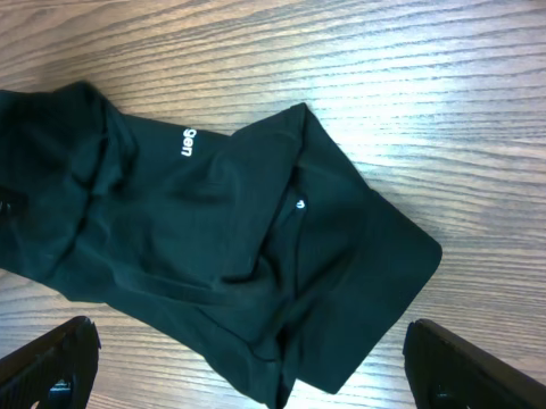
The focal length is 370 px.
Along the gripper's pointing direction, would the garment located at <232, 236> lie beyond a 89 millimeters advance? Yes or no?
Yes
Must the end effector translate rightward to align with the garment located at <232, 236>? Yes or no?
No
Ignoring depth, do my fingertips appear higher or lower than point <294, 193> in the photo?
Lower
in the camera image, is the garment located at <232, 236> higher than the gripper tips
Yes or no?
Yes
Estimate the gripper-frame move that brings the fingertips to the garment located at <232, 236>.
Left 15 millimeters, down 77 millimeters, forward 187 millimeters
